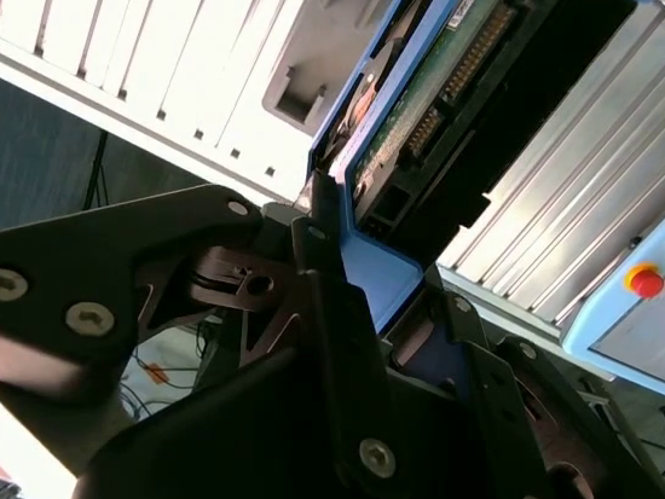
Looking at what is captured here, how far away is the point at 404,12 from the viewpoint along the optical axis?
8.06 inches

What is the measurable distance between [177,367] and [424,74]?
1538 millimetres

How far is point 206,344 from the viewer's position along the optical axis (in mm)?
1417

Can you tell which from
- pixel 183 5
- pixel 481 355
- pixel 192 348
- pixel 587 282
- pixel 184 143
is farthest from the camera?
pixel 192 348

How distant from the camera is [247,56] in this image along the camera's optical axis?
17.52 inches

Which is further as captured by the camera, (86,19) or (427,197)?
(86,19)

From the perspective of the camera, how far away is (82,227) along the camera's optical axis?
84 mm

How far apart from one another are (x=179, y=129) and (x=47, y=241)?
0.43m

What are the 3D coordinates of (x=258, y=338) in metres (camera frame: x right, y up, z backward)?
(-0.017, -0.020, -0.108)

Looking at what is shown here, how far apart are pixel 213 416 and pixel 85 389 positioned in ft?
0.06

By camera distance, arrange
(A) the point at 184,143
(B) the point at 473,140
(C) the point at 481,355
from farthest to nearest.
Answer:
(A) the point at 184,143 → (B) the point at 473,140 → (C) the point at 481,355

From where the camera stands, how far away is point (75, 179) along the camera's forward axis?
135.5cm

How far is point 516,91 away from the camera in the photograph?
11.6cm

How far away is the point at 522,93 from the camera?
11.6 cm

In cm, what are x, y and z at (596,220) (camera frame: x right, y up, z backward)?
(29.2, 3.2, -52.8)

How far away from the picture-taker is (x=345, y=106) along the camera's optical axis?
0.23 m

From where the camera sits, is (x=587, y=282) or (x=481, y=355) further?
(x=587, y=282)

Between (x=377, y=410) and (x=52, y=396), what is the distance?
0.05 m

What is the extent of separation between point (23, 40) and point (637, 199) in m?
0.63

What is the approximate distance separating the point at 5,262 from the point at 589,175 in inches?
21.35

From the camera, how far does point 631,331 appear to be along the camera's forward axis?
56.2cm

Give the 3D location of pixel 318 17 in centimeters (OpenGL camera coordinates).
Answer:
(-1.2, 20.3, -42.2)

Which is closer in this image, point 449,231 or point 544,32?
point 544,32
